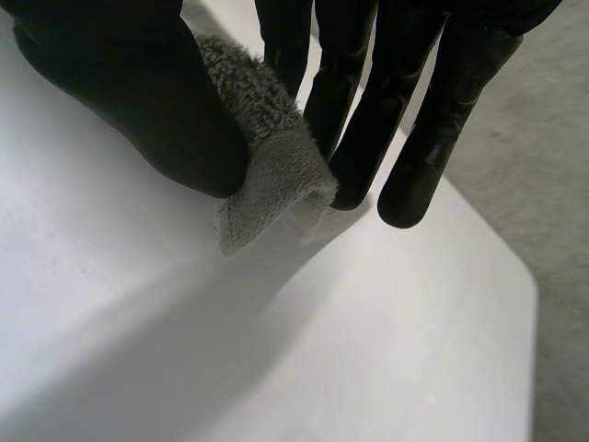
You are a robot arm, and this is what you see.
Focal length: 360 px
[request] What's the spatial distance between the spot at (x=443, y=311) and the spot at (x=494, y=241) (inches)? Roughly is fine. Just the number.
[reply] 11
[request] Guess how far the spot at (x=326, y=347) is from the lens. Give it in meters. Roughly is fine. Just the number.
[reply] 0.28
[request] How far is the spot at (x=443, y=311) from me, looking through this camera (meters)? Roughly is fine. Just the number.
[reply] 0.40
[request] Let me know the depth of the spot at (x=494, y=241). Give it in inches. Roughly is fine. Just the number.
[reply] 24
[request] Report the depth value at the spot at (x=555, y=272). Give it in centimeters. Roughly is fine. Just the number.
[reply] 61
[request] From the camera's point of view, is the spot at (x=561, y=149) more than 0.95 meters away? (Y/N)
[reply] N.
